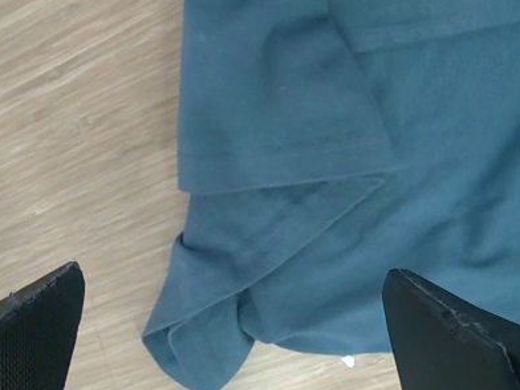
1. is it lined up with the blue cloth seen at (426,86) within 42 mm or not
No
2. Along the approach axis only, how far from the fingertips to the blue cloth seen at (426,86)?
Only counting the approach direction, the blue cloth seen at (426,86) is forward of the fingertip plane by 143 mm.
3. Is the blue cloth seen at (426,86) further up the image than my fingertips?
Yes.
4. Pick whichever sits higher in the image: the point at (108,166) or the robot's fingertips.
In the image, the point at (108,166) appears higher than the robot's fingertips.
